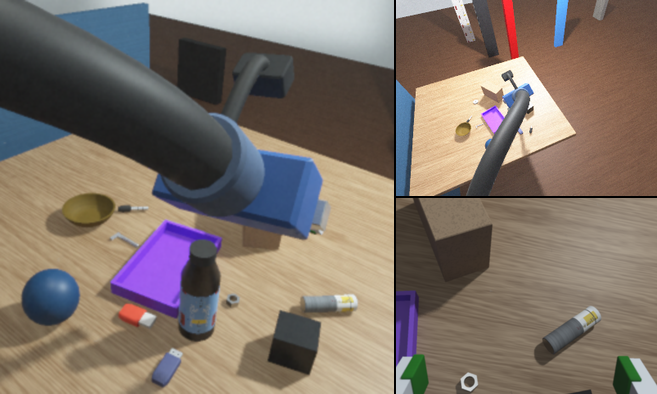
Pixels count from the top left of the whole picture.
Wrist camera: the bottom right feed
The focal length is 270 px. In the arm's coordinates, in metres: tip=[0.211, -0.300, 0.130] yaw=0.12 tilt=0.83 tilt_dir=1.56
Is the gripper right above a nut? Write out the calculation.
Nut: pixel (466, 376)
Going straight down, the gripper lands at: (497, 391)
Gap right in the picture ≈ -0.033 m
Gap up in the picture ≈ 0.013 m
Picture right, in the arm's axes = (cos(yaw), sin(yaw)) = (cos(0.12), sin(0.12)) = (0.993, 0.120)
Picture up, in the arm's axes = (-sin(yaw), cos(yaw)) = (-0.120, 0.993)
Move = gap right × picture right + gap up × picture up = -0.033 × (0.993, 0.120) + 0.013 × (-0.120, 0.993) = (-0.034, 0.009) m
Goal = tip + move = (0.211, -0.300) + (-0.034, 0.009) = (0.177, -0.291) m
Length of the move = √((-0.034)² + 0.009²) = 0.035 m
Lined up (within 0.02 m)? 0.035 ≥ 0.02, so no
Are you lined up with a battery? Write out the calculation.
Battery: pixel (571, 329)
Going straight down, the gripper lands at: (497, 391)
Gap right in the picture ≈ 0.076 m
Gap up in the picture ≈ 0.062 m
Picture right, in the arm's axes = (cos(yaw), sin(yaw)) = (cos(0.12), sin(0.12)) = (0.993, 0.120)
Picture up, in the arm's axes = (-sin(yaw), cos(yaw)) = (-0.120, 0.993)
Move = gap right × picture right + gap up × picture up = 0.076 × (0.993, 0.120) + 0.062 × (-0.120, 0.993) = (0.068, 0.071) m
Goal = tip + move = (0.211, -0.300) + (0.068, 0.071) = (0.279, -0.229) m
Length of the move = √(0.068² + 0.071²) = 0.098 m
Lined up (within 0.02 m)? 0.098 ≥ 0.02, so no
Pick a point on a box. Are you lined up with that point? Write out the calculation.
Box: pixel (452, 218)
Going straight down, the gripper lands at: (497, 391)
Gap right in the picture ≈ -0.054 m
Gap up in the picture ≈ 0.145 m
Picture right, in the arm's axes = (cos(yaw), sin(yaw)) = (cos(0.12), sin(0.12)) = (0.993, 0.120)
Picture up, in the arm's axes = (-sin(yaw), cos(yaw)) = (-0.120, 0.993)
Move = gap right × picture right + gap up × picture up = -0.054 × (0.993, 0.120) + 0.145 × (-0.120, 0.993) = (-0.071, 0.138) m
Goal = tip + move = (0.211, -0.300) + (-0.071, 0.138) = (0.140, -0.162) m
Length of the move = √((-0.071)² + 0.138²) = 0.155 m
Lined up (within 0.02 m)? 0.155 ≥ 0.02, so no
